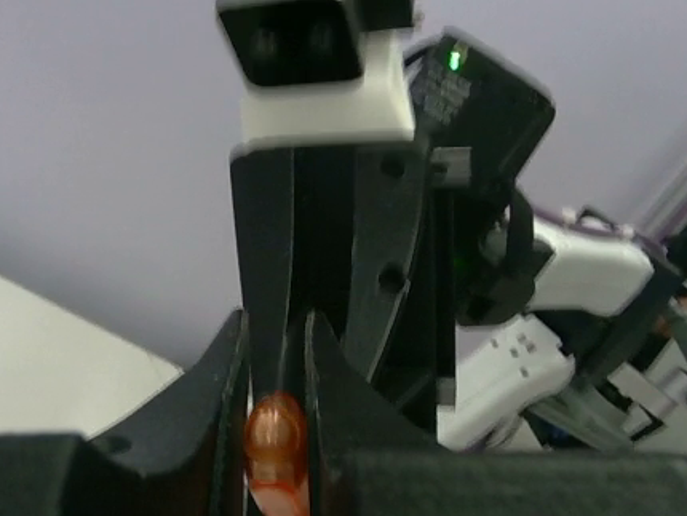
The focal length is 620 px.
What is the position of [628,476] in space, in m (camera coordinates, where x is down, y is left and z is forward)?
(0.012, -0.016, 0.036)

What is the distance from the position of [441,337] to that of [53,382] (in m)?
0.49

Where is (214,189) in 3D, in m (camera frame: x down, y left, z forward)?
(-0.079, 0.148, 0.707)

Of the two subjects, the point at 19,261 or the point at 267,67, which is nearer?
the point at 267,67

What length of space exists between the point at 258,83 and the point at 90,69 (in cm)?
52.4

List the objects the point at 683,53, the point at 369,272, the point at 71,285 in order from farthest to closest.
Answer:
1. the point at 71,285
2. the point at 683,53
3. the point at 369,272

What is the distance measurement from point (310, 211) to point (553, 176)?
58.2 cm

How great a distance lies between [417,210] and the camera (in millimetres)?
180

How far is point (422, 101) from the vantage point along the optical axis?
0.27 m

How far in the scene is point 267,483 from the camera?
10.9cm

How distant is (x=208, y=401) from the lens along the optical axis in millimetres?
93

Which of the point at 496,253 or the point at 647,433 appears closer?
the point at 496,253

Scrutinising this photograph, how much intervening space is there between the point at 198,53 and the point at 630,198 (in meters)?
0.52

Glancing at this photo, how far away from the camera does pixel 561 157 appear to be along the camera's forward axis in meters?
0.71

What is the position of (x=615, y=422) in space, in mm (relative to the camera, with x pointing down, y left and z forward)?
(361, -595, 1392)

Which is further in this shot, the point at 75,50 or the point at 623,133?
the point at 623,133

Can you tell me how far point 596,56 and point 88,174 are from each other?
1.873 feet

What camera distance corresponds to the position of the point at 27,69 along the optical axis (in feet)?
2.10

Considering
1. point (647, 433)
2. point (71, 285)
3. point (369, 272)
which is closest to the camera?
point (369, 272)

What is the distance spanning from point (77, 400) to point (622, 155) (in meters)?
0.64

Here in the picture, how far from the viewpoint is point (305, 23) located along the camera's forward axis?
0.18m

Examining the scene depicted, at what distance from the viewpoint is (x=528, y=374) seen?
50.9 centimetres

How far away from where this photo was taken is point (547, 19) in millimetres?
656
